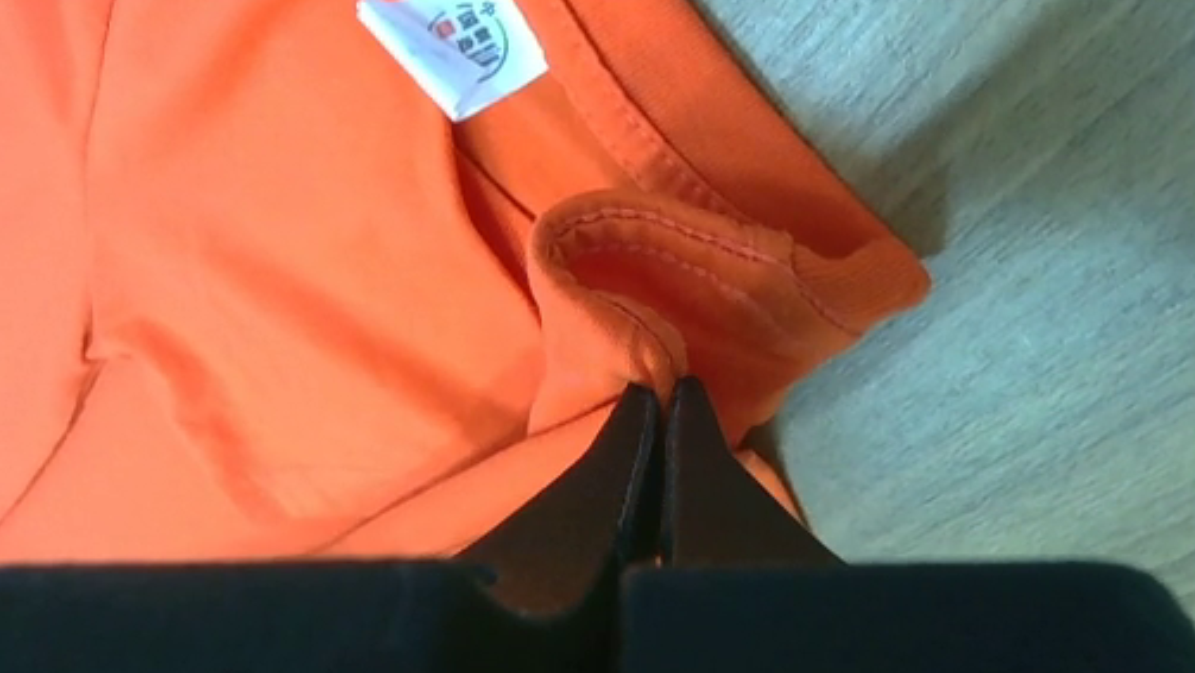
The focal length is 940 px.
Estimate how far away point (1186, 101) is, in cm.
13.5
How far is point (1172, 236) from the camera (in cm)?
14.5
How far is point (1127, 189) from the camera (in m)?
0.14
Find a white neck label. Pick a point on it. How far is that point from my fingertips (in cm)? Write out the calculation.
Where the fingertips would meet: pixel (666, 397), depth ≈ 14.9 cm
White neck label: pixel (452, 34), depth ≈ 17.3 cm
Ahead = object depth - fingertip depth = 17.3 - 14.9 = 2.4 cm
Right of the fingertips ≈ -4.1 cm
Down from the fingertips ≈ -6.4 cm
Distance = sqrt(ahead^2 + right^2 + down^2) = sqrt(2.4^2 + (-4.1)^2 + (-6.4)^2) = 8.0 cm
